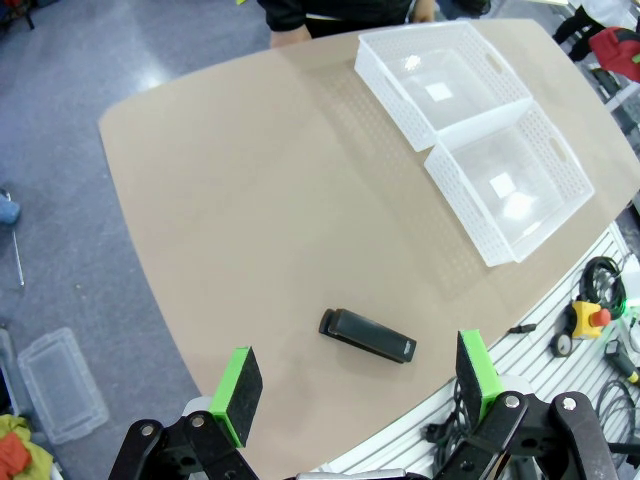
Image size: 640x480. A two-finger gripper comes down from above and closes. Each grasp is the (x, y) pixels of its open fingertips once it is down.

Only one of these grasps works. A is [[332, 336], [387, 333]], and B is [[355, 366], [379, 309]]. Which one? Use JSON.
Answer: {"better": "B", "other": "too_narrow"}

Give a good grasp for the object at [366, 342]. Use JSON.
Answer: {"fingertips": [[359, 357], [375, 318]]}

